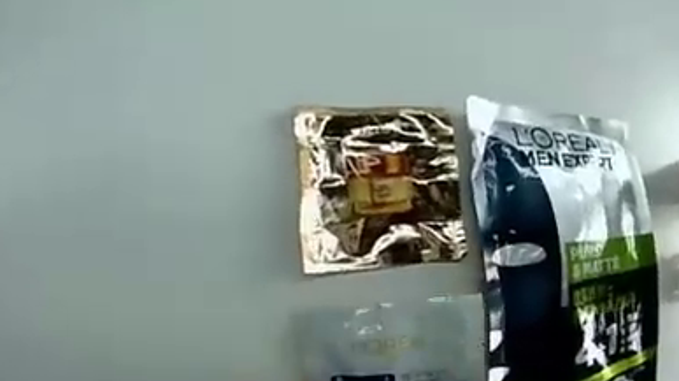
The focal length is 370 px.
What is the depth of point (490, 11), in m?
0.165
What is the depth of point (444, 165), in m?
0.144
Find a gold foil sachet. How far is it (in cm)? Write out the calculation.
Location: (378, 167)
Edges: (302, 192), (459, 178)
Span in pixels = √((459 - 302)² + (192 - 178)²) = 158 px
True span ≈ 6.1 cm
Depth = focal length × true span / span in pixels = 370 × 6.1 / 158 = 14.3 cm
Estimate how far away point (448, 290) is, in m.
0.138
